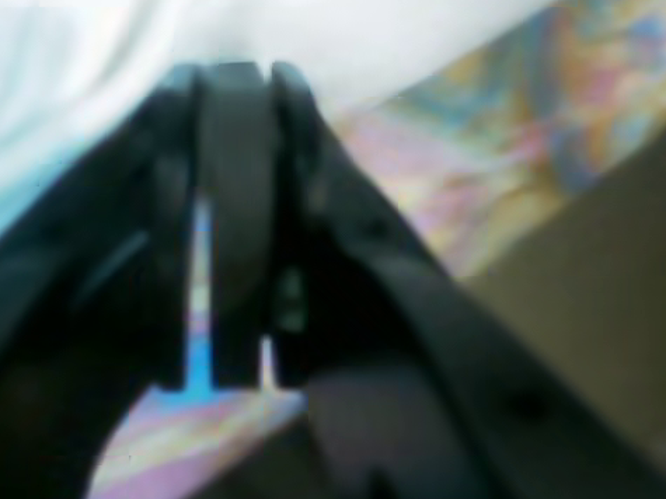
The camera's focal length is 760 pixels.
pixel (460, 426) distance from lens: 2.6 inches
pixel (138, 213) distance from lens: 3.4 inches
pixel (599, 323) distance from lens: 60.5 inches
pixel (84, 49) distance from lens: 4.8 inches
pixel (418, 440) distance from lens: 2.9 inches
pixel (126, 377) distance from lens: 3.6 inches
